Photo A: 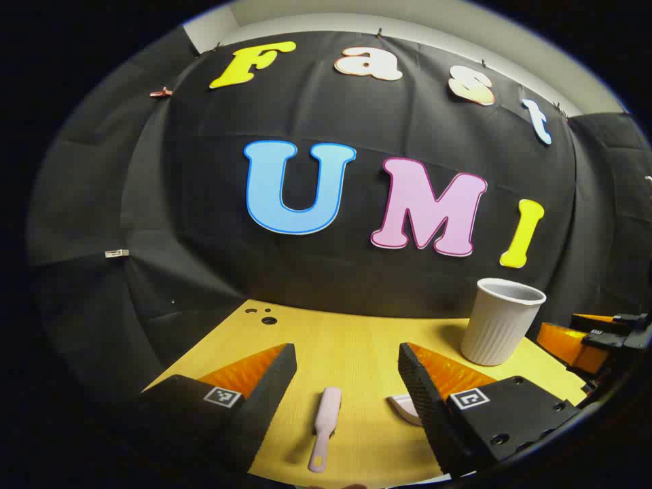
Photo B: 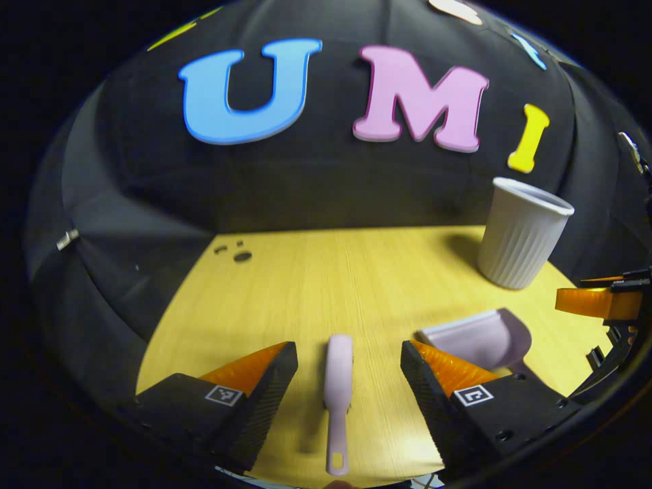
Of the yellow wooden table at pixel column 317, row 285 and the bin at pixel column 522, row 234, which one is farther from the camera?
The yellow wooden table.
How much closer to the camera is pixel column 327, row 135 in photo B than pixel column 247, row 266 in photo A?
31.1 cm.
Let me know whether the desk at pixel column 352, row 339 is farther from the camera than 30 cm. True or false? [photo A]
True.
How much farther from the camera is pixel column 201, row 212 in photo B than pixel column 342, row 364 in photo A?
9.6 cm.
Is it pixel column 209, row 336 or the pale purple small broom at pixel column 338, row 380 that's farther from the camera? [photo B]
Pixel column 209, row 336.
